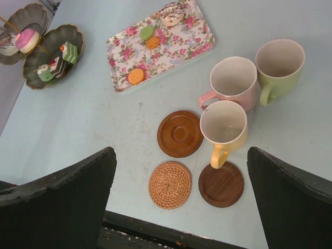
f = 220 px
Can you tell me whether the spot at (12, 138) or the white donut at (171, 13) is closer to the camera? white donut at (171, 13)
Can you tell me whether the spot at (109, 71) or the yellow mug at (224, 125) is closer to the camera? yellow mug at (224, 125)
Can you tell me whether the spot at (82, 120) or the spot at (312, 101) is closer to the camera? spot at (312, 101)
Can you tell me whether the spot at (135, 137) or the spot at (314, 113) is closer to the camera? spot at (314, 113)
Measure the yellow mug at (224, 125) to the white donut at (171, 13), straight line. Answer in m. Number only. 0.365
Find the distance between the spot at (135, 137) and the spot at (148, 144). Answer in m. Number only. 0.042
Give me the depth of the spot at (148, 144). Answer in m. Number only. 0.537
